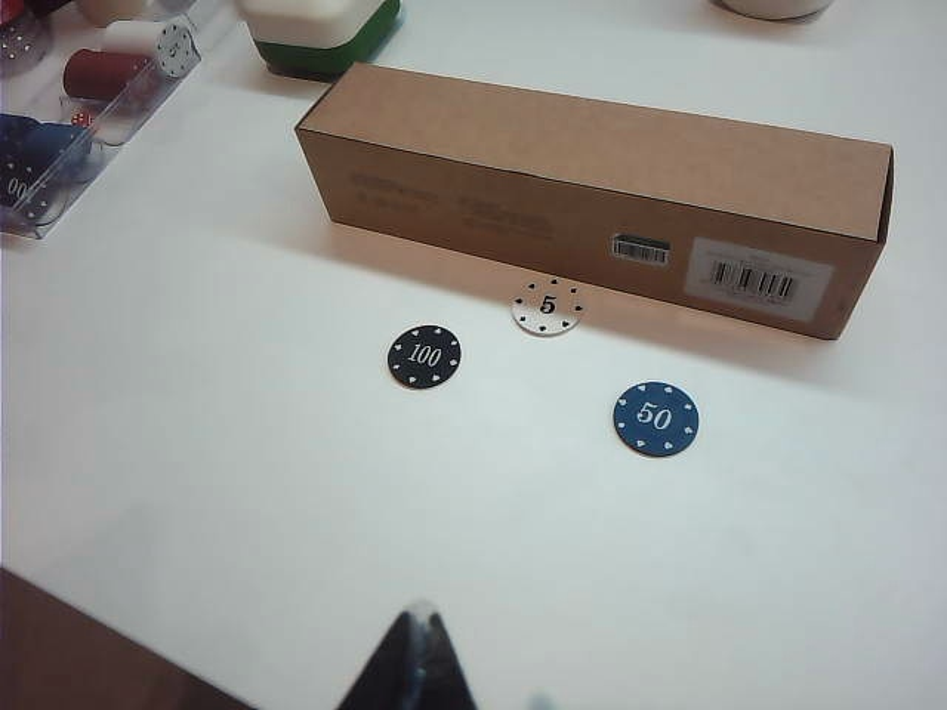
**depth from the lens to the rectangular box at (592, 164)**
32.0 cm

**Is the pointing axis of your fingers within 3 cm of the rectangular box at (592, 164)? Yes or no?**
no

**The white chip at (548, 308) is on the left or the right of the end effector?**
right

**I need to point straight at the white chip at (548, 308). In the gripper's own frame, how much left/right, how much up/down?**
3.9 cm to the right, then 8.4 cm down

